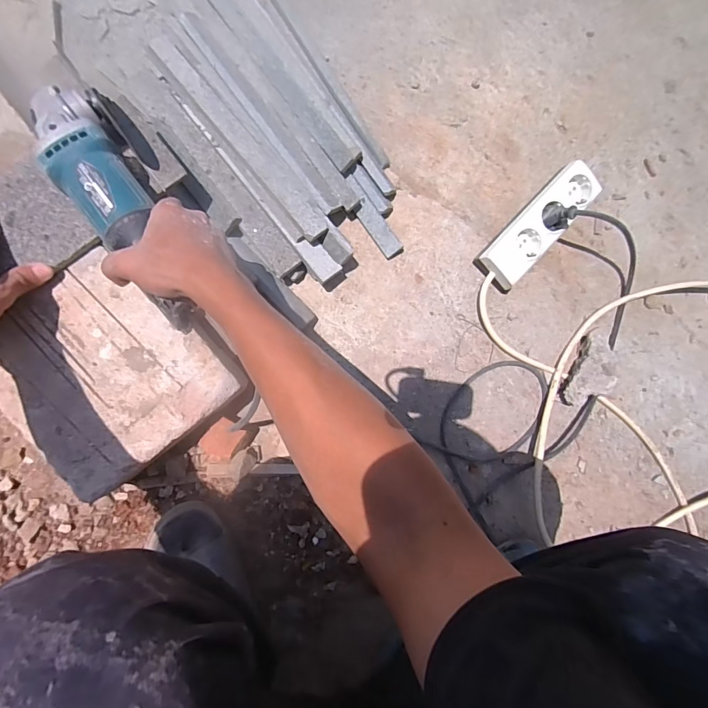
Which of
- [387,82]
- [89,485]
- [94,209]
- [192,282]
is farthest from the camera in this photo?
[387,82]

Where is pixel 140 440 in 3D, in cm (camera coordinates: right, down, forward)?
(-22.3, 9.0, 42.1)

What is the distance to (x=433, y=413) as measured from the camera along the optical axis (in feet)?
1.797

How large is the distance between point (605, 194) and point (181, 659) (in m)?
0.715

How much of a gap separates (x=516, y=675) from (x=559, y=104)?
70.2cm

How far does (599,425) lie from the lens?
570 millimetres

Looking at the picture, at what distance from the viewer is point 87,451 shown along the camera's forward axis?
415mm

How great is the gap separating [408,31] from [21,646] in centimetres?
73.5

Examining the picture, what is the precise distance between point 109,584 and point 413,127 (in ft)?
1.974

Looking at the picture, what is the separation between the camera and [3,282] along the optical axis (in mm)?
371

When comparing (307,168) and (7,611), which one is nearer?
(7,611)

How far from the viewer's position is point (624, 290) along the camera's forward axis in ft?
1.886

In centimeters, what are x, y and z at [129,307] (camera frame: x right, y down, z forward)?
(-23.7, -4.9, 42.5)

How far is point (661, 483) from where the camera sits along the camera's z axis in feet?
1.886

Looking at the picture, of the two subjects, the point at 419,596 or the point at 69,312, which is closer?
the point at 419,596

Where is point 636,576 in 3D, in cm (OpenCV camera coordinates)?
(13.4, 10.5, 19.1)

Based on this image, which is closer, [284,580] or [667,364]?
[284,580]

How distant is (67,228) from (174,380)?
186 mm

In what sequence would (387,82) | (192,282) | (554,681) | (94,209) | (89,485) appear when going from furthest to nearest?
(387,82) → (89,485) → (94,209) → (192,282) → (554,681)

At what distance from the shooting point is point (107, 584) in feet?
0.564

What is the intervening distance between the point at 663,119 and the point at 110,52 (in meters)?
0.787

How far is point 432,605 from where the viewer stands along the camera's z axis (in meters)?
0.194

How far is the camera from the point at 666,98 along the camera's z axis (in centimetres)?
60.8
